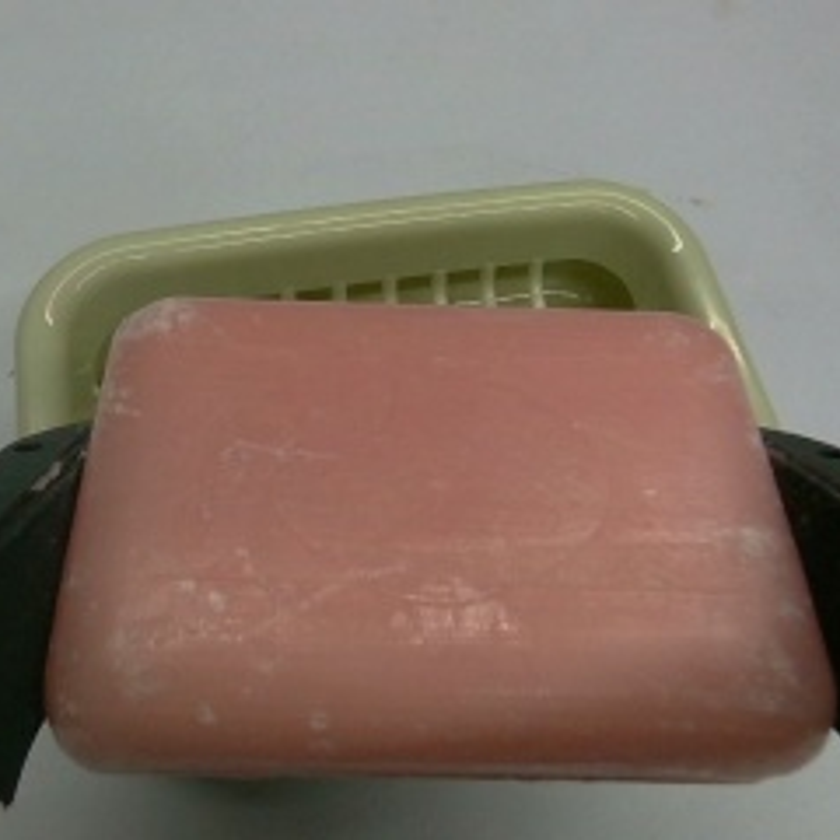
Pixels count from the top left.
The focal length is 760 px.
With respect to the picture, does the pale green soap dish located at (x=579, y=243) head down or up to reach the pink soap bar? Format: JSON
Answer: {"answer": "down"}
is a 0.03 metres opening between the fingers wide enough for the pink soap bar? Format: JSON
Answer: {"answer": false}
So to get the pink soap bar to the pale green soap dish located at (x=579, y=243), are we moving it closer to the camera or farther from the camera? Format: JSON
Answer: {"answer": "farther"}
